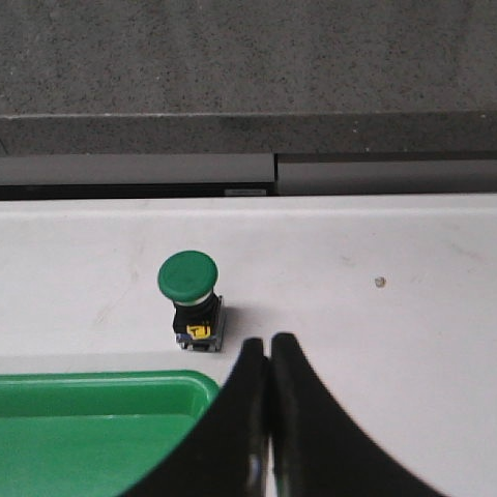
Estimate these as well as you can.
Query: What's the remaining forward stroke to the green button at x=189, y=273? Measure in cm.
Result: 19.5
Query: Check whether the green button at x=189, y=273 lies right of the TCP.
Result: No
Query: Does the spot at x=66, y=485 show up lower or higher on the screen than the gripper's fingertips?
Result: Lower
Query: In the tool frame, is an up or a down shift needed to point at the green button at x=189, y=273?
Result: down
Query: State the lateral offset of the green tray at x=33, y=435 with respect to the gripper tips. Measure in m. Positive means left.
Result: 0.157
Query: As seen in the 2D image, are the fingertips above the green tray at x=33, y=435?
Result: Yes
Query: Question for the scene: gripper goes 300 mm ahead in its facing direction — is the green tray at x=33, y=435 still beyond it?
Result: No
